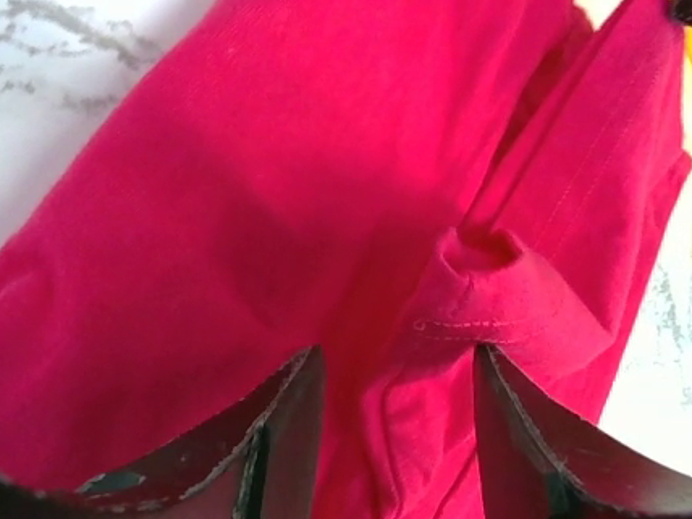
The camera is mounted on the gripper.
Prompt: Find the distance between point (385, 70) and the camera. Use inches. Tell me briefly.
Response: Along the camera's viewing axis, point (385, 70) is 6.8 inches out.

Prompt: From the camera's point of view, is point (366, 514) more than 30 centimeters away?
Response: No

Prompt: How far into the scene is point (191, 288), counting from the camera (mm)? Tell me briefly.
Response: Seen from the camera, point (191, 288) lies at a depth of 140 millimeters.

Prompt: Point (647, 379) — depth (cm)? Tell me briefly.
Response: The z-distance from the camera to point (647, 379) is 29.4 centimeters.

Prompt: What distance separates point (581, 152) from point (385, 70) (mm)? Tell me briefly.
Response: The distance from point (581, 152) to point (385, 70) is 76 millimeters.

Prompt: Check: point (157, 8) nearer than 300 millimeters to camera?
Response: Yes

